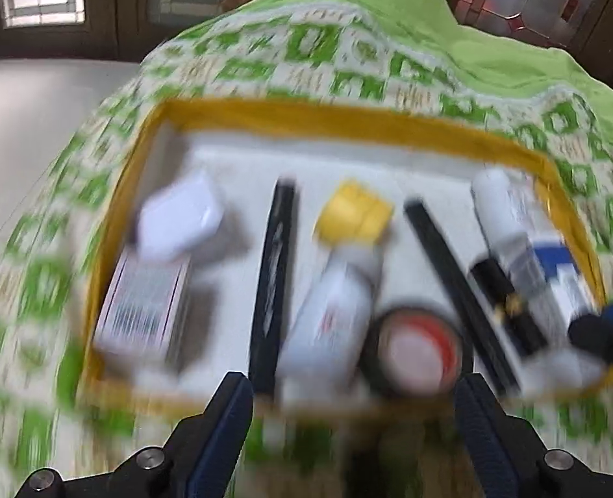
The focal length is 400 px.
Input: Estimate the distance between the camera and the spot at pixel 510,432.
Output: 75 millimeters
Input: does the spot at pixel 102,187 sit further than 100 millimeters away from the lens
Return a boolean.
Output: True
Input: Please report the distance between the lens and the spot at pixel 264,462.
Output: 167 millimeters
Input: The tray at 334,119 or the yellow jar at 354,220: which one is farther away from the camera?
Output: The tray
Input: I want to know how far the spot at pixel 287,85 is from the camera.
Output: 310 millimeters
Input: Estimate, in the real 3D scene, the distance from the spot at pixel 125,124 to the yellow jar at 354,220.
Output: 197 millimeters
